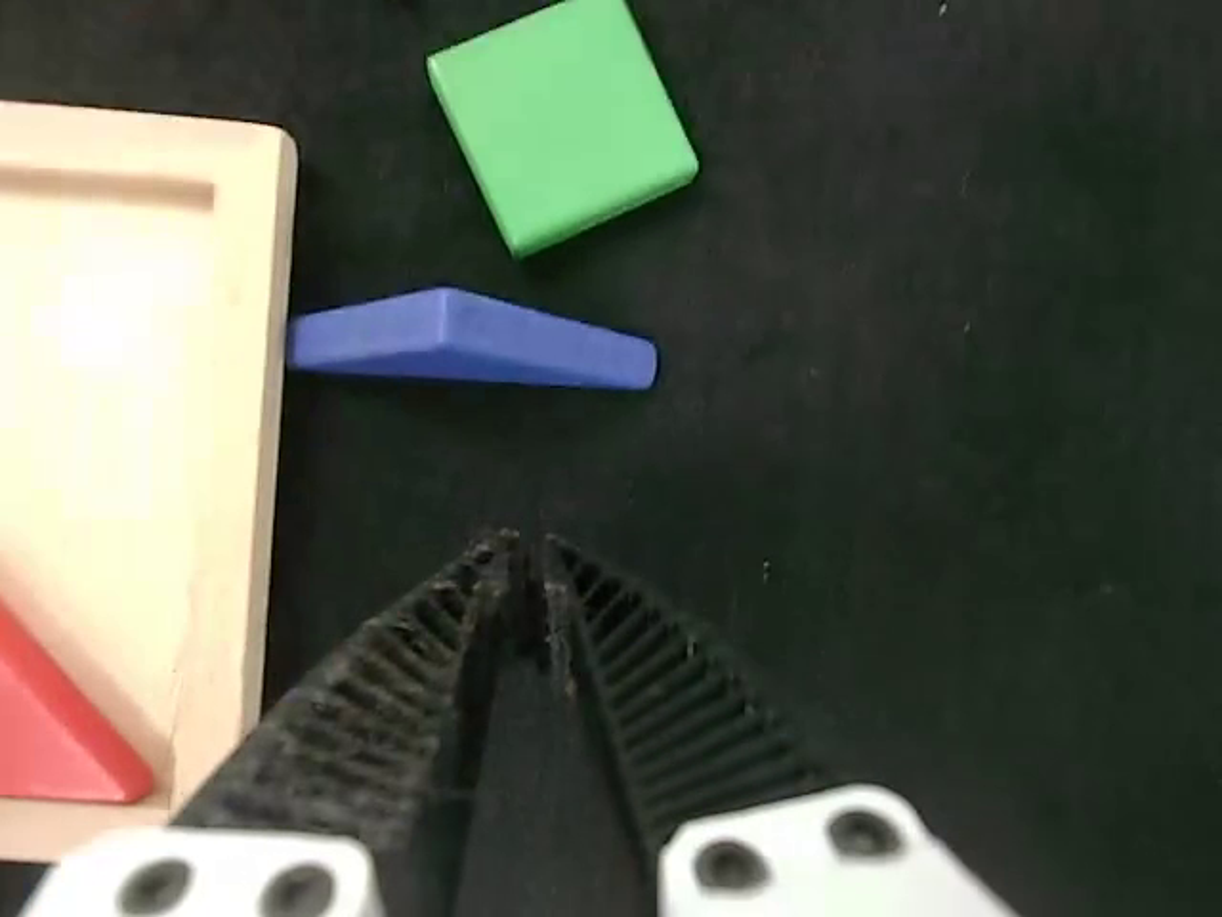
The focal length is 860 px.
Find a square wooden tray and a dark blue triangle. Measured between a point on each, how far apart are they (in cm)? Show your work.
Square wooden tray: at (251, 383), depth ~ 14.6 cm
Dark blue triangle: at (468, 342), depth ~ 12.6 cm
Gap across the image ~ 4.0 cm
Depth gap = 14.6 - 12.6 = 2.0 cm
Total distance = sqrt(gap across the image**2 + depth gap**2) = sqrt(4.0**2 + 2.0**2) = 4.5 cm
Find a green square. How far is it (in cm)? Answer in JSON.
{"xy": [558, 125], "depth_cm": 15.0}
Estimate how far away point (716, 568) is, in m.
0.16
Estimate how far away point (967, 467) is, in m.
0.16
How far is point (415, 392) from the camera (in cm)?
15.7
